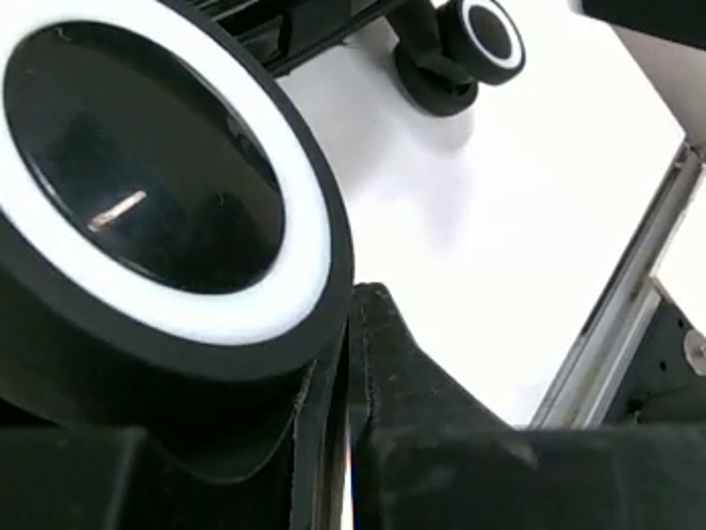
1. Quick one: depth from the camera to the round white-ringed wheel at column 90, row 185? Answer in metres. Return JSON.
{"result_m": 0.075}
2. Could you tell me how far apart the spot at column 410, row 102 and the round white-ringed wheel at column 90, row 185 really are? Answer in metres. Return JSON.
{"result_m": 0.379}
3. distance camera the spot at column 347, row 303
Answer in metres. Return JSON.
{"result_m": 0.091}
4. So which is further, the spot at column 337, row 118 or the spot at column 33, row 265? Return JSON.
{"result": "spot at column 337, row 118"}
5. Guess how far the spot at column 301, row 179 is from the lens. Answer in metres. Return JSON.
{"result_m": 0.097}
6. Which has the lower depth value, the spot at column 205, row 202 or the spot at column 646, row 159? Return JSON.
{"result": "spot at column 205, row 202"}
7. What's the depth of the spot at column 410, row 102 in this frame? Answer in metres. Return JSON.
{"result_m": 0.440}
